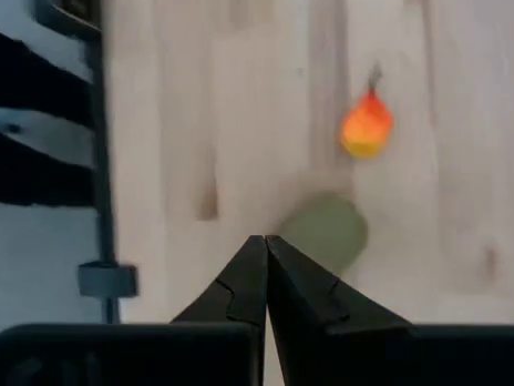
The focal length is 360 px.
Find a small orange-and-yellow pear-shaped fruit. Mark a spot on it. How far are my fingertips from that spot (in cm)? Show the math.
Where the fingertips would meet: at (262, 248), depth ~ 10.9 cm
Small orange-and-yellow pear-shaped fruit: at (367, 123), depth ~ 19.7 cm
Ahead = object depth - fingertip depth = 19.7 - 10.9 = 8.8 cm
Right of the fingertips ~ 6.7 cm
Down from the fingertips ~ -5.4 cm
Straight-line distance = sqrt(ahead**2 + right**2 + down**2) = sqrt(8.8**2 + 6.7**2 + (-5.4)**2) = 12.3 cm
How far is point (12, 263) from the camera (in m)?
1.183
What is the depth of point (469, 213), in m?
0.202
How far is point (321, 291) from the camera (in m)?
0.069
